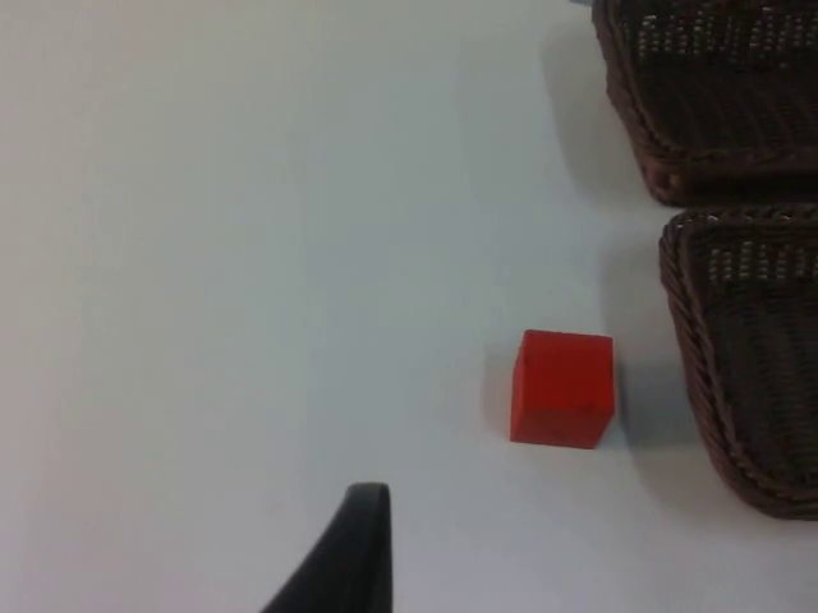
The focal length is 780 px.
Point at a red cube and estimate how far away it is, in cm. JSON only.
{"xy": [564, 401], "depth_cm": 41.4}
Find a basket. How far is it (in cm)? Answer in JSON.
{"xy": [739, 267], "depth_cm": 49.1}
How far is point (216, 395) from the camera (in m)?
0.465
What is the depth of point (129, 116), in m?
0.593
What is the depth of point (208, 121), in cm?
59.3
